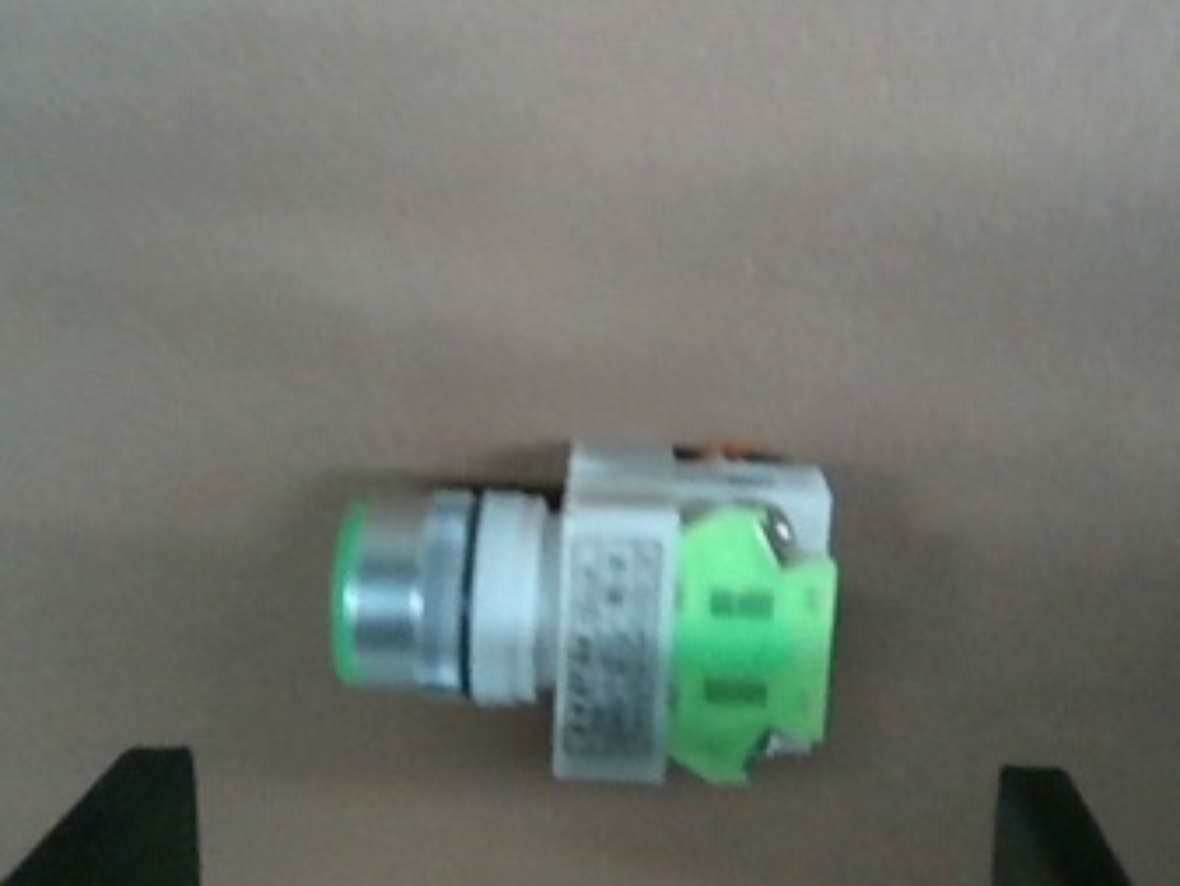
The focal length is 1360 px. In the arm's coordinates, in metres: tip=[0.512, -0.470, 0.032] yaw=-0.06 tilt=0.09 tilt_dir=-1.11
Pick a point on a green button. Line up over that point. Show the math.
Green button: at (586, 611)
Spot straight below the gripper: (602, 713)
Error right in the picture ≈ -0.001 m
Error up in the picture ≈ 0.028 m
Picture right, in the arm's axes = (cos(yaw), sin(yaw)) = (cos(-0.06), sin(-0.06)) = (0.998, -0.060)
Picture up, in the arm's axes = (-sin(yaw), cos(yaw)) = (0.060, 0.998)
Move = error right * picture right + error up * picture up = -0.001 * (0.998, -0.060) + 0.028 * (0.060, 0.998) = (0.001, 0.028) m
New position = tip + move = (0.512, -0.470) + (0.001, 0.028) = (0.513, -0.442) m
Length of the move = sqrt(0.001^2 + 0.028^2) = 0.028 m
Already lined up (within 0.02 m)? 0.028 >= 0.02, so no
